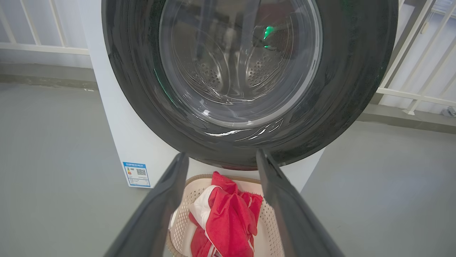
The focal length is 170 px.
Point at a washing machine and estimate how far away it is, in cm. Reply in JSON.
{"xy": [233, 77], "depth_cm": 38.5}
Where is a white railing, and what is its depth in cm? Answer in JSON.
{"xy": [62, 49], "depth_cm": 103.0}
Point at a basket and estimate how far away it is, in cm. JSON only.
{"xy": [181, 231], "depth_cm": 41.9}
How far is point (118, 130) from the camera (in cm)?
42.6
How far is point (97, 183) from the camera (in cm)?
56.5
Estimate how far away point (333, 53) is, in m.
0.306
